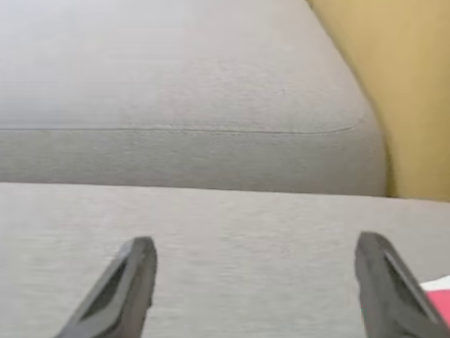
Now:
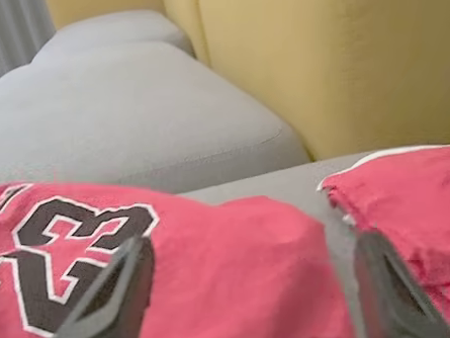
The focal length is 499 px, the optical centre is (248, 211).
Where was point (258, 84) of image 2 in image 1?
[356, 41]
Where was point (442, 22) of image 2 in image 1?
out of view
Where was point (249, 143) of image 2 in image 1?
[316, 128]
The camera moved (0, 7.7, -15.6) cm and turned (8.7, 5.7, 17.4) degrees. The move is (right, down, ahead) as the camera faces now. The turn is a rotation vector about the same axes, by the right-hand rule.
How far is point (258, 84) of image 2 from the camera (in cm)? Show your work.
Same point in image 1: (356, 41)
Lens distortion: small
With the camera's turn undone = (356, 41) rotated by (-8.7, -5.7, -17.4) degrees = (261, 107)
Shift in y = 107 - 84 = 23 px
Pixels from centre = 107 - 211 = -104 px
Depth = (focal length * move down - pixels from centre * move ahead) / shift = (499 * 7.7 - (-104) * (-15.6)) / 23 = (3842.3 - 1622.4) / 23 = 2219.9 / 23 = 96.5 cm
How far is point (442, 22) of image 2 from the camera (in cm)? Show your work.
Same point in image 1: out of view, so can't triangulate
Depth by eye ~ 58.0 cm
